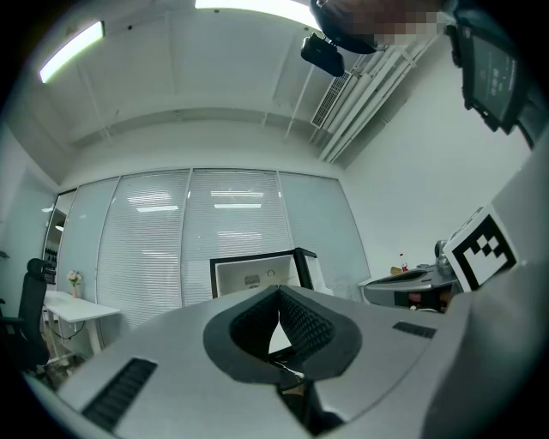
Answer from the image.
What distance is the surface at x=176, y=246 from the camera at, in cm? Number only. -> 103.1
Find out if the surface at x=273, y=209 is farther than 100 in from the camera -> no
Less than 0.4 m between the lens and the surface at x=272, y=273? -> no
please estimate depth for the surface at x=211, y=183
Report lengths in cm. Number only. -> 139.4
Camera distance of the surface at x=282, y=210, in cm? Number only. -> 152.0
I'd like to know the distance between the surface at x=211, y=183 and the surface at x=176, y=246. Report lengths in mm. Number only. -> 787
